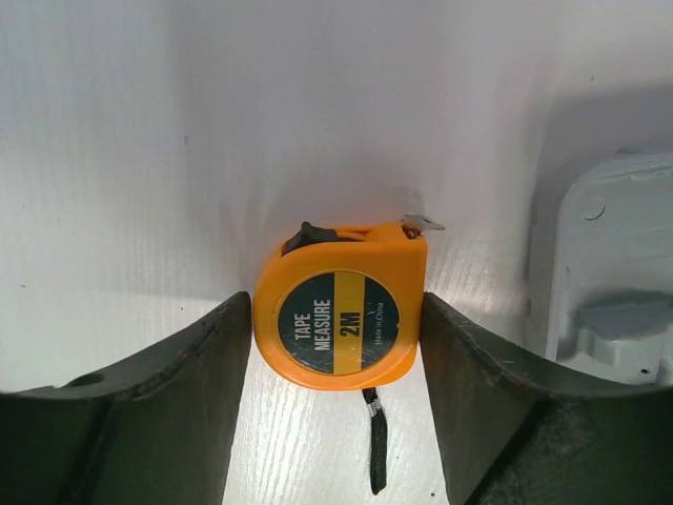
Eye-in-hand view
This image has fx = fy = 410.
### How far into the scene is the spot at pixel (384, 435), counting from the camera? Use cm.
18.6 cm.

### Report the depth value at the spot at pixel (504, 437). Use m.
0.073 m.

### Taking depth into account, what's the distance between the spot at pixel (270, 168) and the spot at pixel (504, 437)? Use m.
0.101 m.

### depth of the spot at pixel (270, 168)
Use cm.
13.4 cm.

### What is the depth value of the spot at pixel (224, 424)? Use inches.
4.5 in.

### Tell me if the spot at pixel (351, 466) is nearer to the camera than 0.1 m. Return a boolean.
False

